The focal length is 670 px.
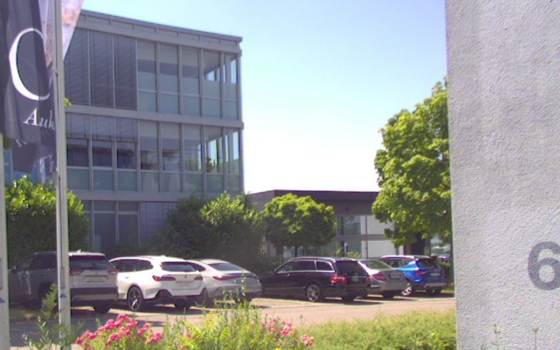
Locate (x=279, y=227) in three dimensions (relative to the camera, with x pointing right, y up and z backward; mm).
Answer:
(-87, -2699, -35284)

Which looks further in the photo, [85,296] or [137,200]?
[137,200]

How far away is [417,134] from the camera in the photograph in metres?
30.4

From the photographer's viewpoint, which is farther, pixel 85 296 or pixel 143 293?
pixel 143 293

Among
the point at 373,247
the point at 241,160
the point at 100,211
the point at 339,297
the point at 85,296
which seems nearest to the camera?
the point at 85,296

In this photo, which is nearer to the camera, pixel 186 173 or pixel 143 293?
pixel 143 293

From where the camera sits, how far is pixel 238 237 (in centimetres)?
2732

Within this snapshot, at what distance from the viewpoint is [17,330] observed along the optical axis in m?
13.4

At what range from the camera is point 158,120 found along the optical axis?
99.9 ft

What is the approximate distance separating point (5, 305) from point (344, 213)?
47941 millimetres

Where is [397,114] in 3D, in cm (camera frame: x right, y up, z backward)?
(581, 292, -3614)

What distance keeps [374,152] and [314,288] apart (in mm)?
14555

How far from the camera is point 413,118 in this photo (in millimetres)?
29503

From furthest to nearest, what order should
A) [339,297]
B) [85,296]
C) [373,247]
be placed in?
[373,247], [339,297], [85,296]

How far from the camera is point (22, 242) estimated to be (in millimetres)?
21063

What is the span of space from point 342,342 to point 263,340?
1.84 meters

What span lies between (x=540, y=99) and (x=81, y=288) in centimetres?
1237

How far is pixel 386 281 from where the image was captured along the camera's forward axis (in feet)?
79.2

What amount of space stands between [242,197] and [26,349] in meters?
18.3

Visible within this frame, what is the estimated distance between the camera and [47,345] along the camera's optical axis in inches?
452

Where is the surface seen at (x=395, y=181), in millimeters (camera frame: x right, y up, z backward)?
(4764, -334, -29953)

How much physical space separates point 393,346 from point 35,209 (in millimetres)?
15605

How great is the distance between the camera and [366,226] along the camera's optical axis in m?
52.7
